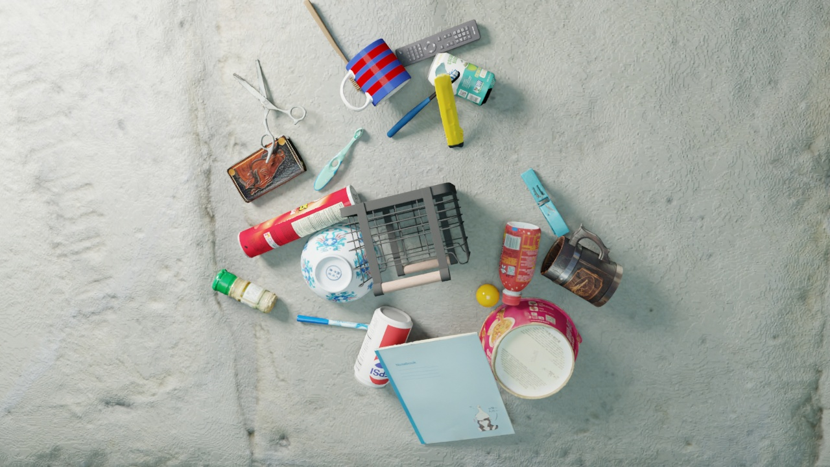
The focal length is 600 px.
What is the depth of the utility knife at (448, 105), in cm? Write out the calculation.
Edge pixels: (440, 73), (457, 147)
True size parallel to the image plane ≈ 11.8 cm
Size in the image = √((457 − 440)² + (147 − 73)²) = 76 px
Depth = focal length × true size ÷ size in the image = 600 × 11.8 ÷ 76 = 93.2 cm
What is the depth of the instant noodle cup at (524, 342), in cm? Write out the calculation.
Edge pixels: (480, 340), (582, 340)
True size parallel to the image plane ≈ 17.5 cm
Size in the image = 582 − 480 = 102 px
Depth = focal length × true size ÷ size in the image = 600 × 17.5 ÷ 102 = 102.9 cm
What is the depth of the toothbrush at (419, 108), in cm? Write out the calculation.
Edge pixels: (387, 135), (458, 72)
True size parallel to the image plane ≈ 15.2 cm
Size in the image = √((458 − 387)² + (135 − 72)²) = 95 px
Depth = focal length × true size ÷ size in the image = 600 × 15.2 ÷ 95 = 96.0 cm
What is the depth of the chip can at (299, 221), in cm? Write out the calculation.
Edge pixels: (241, 247), (358, 197)
True size parallel to the image plane ≈ 21.8 cm
Size in the image = √((358 − 241)² + (247 − 197)²) = 127 px
Depth = focal length × true size ÷ size in the image = 600 × 21.8 ÷ 127 = 103.0 cm
